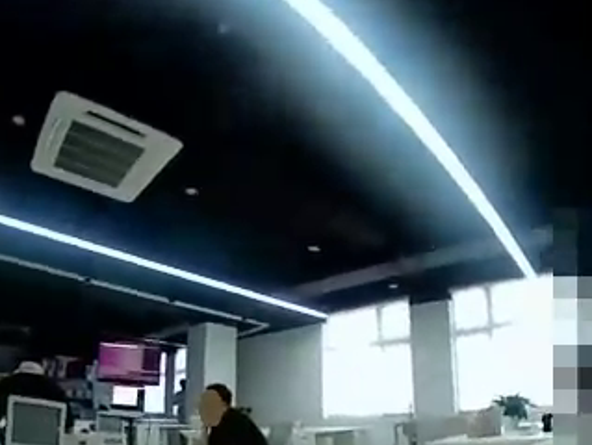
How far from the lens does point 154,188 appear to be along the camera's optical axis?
9.909 ft

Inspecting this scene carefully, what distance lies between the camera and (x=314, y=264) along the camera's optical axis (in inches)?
172.24

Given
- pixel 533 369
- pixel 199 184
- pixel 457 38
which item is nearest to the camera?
pixel 457 38

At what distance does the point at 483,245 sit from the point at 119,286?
179.46 inches

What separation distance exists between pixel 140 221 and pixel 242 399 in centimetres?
384.6

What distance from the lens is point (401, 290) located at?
195.79 inches

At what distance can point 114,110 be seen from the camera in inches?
81.46

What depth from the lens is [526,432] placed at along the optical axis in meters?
1.94

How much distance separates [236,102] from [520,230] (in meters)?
2.85

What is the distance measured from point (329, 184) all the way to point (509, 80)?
1.53 meters

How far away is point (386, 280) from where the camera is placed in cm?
474.2

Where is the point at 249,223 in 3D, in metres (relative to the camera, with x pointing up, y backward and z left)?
(0.004, -3.561, 0.421)

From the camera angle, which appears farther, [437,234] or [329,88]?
[437,234]

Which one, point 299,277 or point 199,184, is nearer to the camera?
point 199,184

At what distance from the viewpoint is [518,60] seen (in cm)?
183.3

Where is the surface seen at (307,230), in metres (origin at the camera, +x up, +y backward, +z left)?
(-0.080, -3.697, -0.104)

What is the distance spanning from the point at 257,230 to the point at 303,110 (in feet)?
5.20

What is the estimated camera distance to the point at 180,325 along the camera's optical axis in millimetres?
6279

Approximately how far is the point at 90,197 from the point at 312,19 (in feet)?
7.67

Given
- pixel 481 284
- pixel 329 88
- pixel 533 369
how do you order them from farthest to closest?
pixel 481 284 → pixel 533 369 → pixel 329 88

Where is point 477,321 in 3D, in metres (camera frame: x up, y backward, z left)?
(-1.196, -4.371, -2.250)

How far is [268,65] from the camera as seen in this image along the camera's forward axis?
203.7cm

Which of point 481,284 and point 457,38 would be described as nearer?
point 457,38
